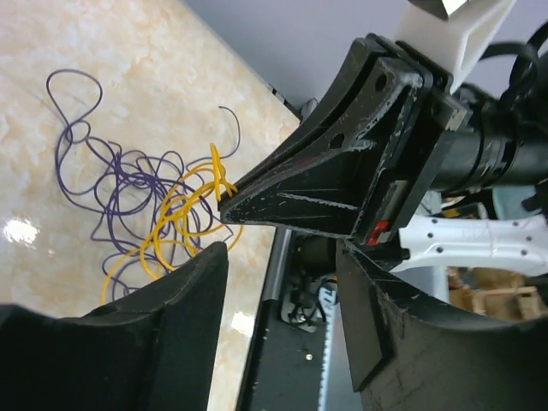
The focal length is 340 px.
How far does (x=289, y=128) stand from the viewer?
1.849 ft

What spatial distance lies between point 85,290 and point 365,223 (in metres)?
0.24

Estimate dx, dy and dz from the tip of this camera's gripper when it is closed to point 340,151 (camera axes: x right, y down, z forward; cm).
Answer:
(2.9, -4.6, 1.4)

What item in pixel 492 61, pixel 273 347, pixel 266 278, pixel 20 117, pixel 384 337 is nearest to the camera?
pixel 384 337

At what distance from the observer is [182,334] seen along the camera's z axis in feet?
0.28

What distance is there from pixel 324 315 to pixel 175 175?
0.952 feet

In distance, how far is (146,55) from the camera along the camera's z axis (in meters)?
0.39

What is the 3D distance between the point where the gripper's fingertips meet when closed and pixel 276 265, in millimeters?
308

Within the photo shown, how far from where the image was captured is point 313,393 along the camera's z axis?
0.44 meters

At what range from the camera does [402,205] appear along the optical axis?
0.18 metres

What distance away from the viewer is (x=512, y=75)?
187 mm

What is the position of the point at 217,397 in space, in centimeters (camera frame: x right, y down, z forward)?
(-6.3, 20.0, 34.7)

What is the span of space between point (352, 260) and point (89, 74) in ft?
1.13

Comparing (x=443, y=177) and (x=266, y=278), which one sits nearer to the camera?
(x=443, y=177)

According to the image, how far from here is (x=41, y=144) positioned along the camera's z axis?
0.946 ft

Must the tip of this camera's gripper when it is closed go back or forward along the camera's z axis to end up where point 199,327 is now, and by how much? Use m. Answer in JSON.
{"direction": "back", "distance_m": 0.049}

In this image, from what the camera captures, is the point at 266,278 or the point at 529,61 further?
the point at 266,278

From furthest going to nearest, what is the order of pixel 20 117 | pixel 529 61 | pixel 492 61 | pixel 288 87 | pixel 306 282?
pixel 288 87 → pixel 492 61 → pixel 306 282 → pixel 20 117 → pixel 529 61

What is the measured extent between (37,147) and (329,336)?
42.5 cm

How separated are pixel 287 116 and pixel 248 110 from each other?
91 mm

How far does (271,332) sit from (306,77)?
436 mm

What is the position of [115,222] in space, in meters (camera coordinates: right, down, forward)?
(-0.155, 0.015, 0.317)

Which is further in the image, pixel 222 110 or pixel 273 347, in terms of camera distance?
pixel 222 110

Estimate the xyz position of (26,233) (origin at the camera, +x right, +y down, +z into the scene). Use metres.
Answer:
(-0.201, 0.022, 0.264)

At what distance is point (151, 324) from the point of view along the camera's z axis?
65 millimetres

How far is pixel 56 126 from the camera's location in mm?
301

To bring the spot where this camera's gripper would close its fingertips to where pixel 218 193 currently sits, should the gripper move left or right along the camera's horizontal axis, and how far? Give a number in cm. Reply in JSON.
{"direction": "left", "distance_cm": 3.5}
